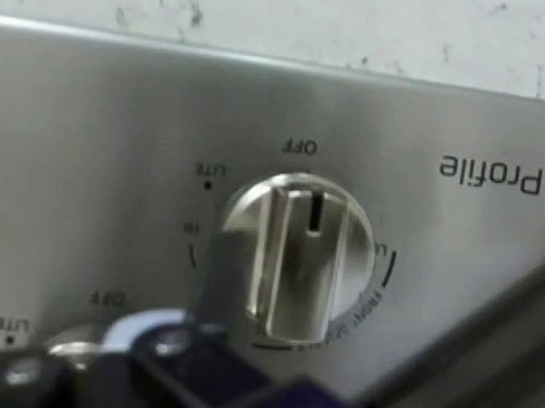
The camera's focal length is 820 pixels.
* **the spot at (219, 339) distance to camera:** 12.2cm
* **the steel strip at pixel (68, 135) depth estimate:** 22.3cm
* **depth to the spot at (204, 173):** 22.8cm
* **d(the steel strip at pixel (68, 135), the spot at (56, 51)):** 2.2cm
